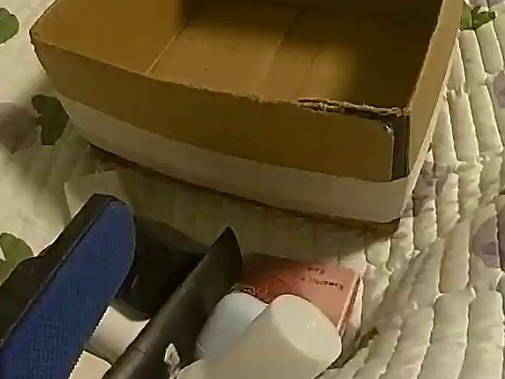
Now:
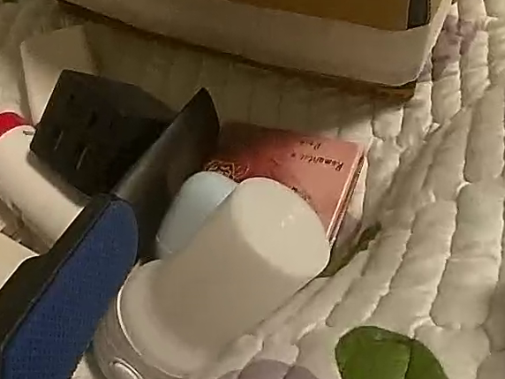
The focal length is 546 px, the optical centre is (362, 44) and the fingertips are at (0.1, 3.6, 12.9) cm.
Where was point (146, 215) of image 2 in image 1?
[191, 326]
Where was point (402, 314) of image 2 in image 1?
out of view
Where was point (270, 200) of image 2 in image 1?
[297, 308]
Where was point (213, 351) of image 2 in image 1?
out of view
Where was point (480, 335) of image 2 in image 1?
out of view
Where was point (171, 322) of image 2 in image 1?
out of view
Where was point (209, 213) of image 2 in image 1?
[245, 326]
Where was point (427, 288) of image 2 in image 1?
[414, 366]
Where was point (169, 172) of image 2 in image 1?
[205, 294]
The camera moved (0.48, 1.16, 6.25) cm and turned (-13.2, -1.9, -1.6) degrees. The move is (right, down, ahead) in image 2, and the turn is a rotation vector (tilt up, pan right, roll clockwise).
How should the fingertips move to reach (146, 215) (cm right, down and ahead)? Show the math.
Same point in image 1: (191, 326)
Lens distortion: too large to triangulate
Depth by eye: about 18.3 cm
Right of the camera: about -8.0 cm
Down from the camera: about 6.3 cm
From the fingertips = (right, down, depth) - fingertips = (-8.0, 6.3, 18.3) - (0.1, 3.6, 12.9) = (-8.1, 2.7, 5.4) cm
Would closing now pinch that exact spot? no
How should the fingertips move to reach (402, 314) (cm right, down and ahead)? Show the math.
Same point in image 1: out of view, so can't triangulate
Depth by eye: about 12.3 cm
Right of the camera: about 1.0 cm
Down from the camera: about 6.7 cm
From the fingertips = (right, down, depth) - fingertips = (1.0, 6.7, 12.3) - (0.1, 3.6, 12.9) = (0.9, 3.1, -0.6) cm
Would closing now pinch that exact spot? no
